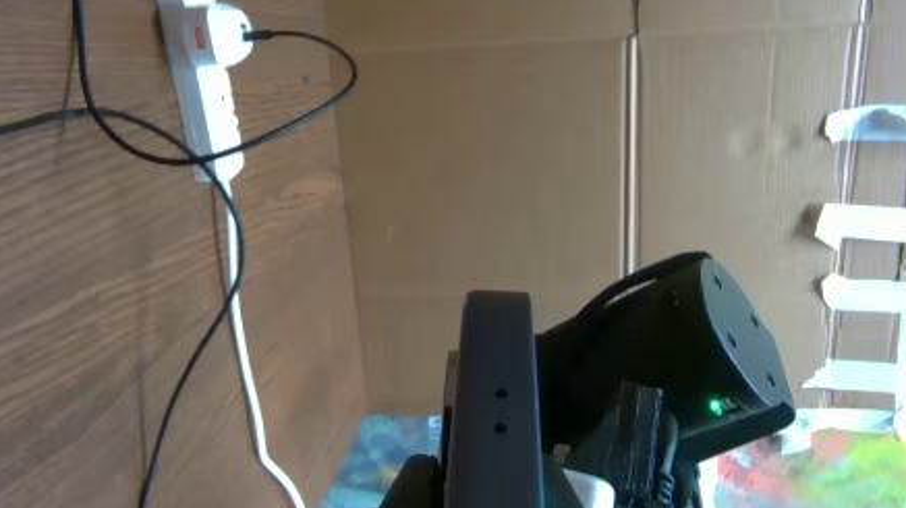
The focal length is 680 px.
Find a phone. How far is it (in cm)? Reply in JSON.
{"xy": [492, 419], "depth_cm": 8.5}
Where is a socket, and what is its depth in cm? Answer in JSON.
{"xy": [195, 75], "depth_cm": 56.9}
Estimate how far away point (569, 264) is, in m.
1.02
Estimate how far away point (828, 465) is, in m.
1.06
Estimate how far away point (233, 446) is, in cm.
65.9
